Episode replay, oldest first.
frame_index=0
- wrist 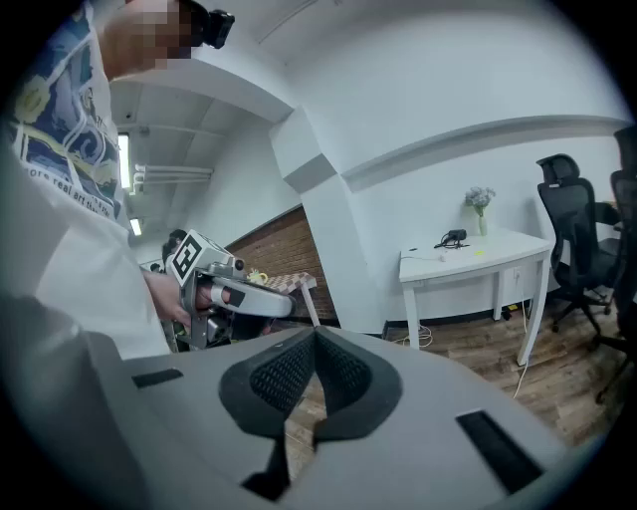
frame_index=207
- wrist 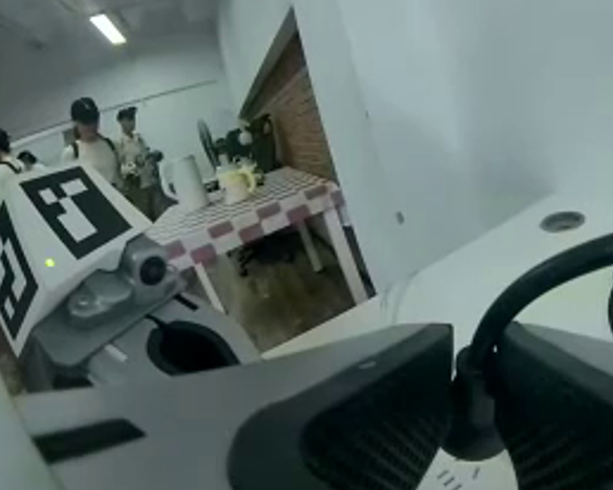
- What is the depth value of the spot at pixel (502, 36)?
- 482 mm
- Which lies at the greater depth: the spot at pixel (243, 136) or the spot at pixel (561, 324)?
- The spot at pixel (243, 136)
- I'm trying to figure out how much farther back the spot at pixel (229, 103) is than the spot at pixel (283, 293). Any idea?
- 2182 mm
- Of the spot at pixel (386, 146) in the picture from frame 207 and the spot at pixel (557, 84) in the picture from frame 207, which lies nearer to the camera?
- The spot at pixel (557, 84) in the picture from frame 207
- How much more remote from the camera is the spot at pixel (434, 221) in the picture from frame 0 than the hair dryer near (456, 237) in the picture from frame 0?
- 140 mm
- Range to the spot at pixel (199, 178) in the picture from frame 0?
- 2162 mm
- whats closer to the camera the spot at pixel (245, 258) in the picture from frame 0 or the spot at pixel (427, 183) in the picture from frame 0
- The spot at pixel (427, 183) in the picture from frame 0
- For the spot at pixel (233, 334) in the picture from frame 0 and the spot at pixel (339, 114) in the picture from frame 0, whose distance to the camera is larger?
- The spot at pixel (339, 114) in the picture from frame 0
